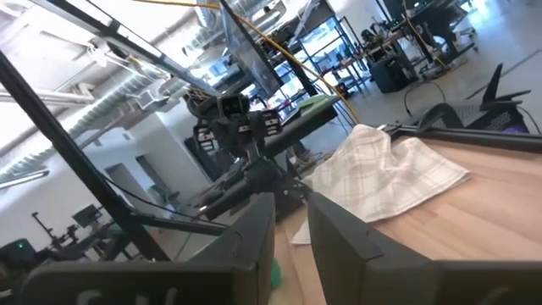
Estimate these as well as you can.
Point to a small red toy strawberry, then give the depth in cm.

not found

depth from camera for the white checked cloth at 389,169

51.4 centimeters

